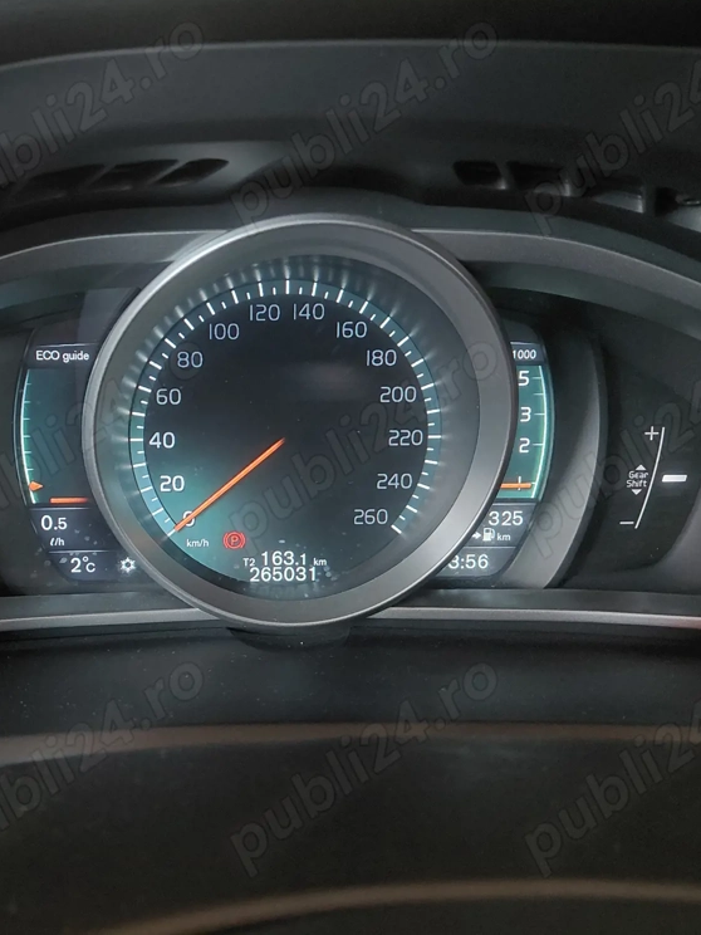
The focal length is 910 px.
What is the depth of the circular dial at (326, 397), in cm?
28.1
